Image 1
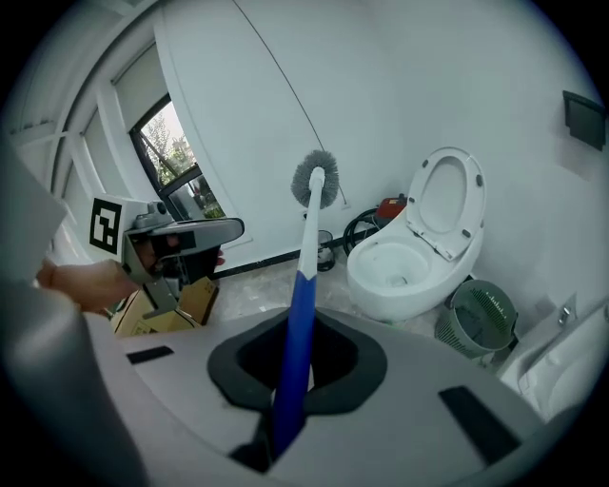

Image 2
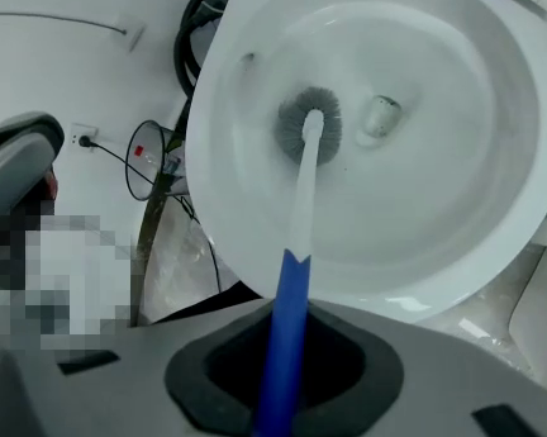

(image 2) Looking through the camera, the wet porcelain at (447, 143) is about 17.4 cm away.
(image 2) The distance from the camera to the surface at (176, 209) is 84.4 cm.
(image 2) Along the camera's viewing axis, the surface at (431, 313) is 11.6 cm out.
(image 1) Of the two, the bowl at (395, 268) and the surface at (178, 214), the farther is the surface at (178, 214).
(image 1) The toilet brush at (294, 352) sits 7.1 cm from the camera.
